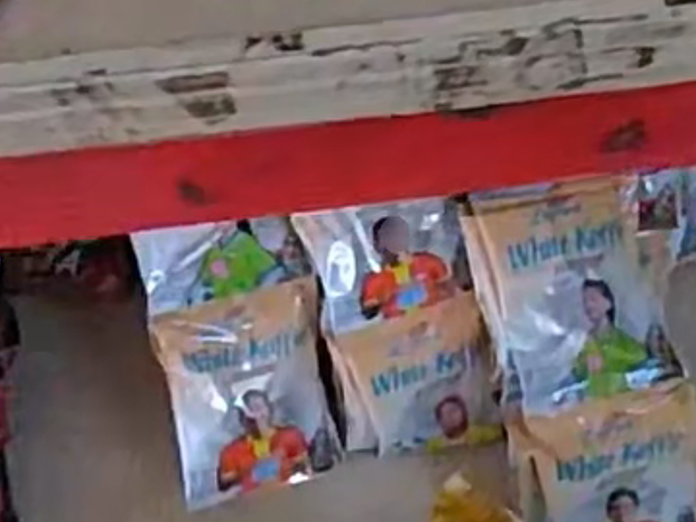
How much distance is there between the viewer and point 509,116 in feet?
0.95

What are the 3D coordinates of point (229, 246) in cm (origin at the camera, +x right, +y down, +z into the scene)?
(-5.8, -0.8, 57.0)

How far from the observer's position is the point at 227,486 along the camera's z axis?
0.60 metres

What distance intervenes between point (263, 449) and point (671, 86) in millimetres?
360

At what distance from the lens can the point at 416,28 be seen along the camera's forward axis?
26.2cm

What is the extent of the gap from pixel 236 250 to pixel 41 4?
0.949 ft

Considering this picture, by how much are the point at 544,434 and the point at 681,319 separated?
0.17 m

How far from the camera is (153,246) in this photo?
0.57 metres

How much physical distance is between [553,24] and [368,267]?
30.8 cm

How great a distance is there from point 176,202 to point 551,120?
0.10m

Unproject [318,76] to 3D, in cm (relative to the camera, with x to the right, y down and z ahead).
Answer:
(-0.7, -4.4, 27.0)

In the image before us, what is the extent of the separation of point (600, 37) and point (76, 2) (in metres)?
0.13

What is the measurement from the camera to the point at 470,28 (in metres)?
0.26

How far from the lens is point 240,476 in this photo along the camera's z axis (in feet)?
1.95

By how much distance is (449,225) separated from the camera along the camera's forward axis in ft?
1.84

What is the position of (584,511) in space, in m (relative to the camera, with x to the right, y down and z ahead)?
(0.113, 0.118, 0.551)

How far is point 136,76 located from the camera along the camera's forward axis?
0.27 meters

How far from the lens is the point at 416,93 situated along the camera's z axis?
27.6 cm
